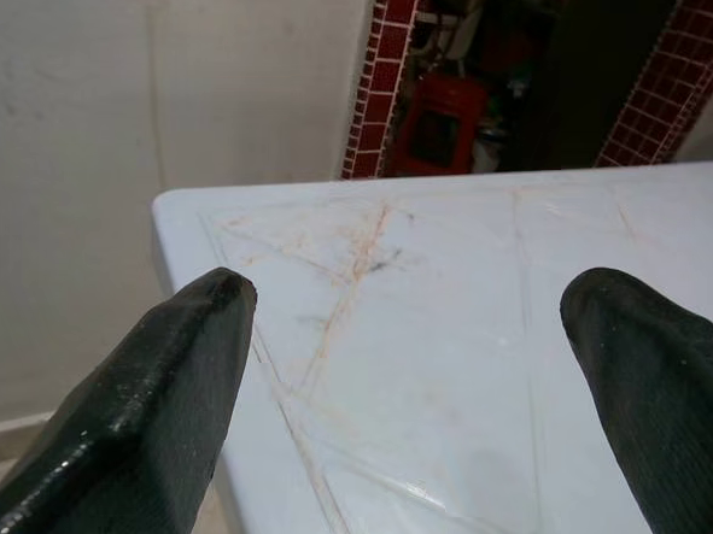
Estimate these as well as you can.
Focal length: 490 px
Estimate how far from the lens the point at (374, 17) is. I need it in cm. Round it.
72 centimeters
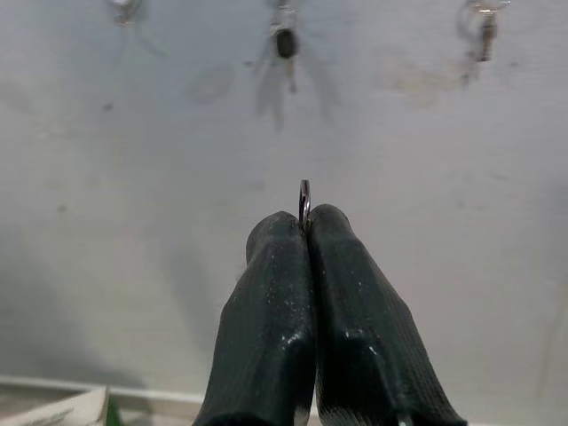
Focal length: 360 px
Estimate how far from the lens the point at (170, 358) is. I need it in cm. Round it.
89 centimeters
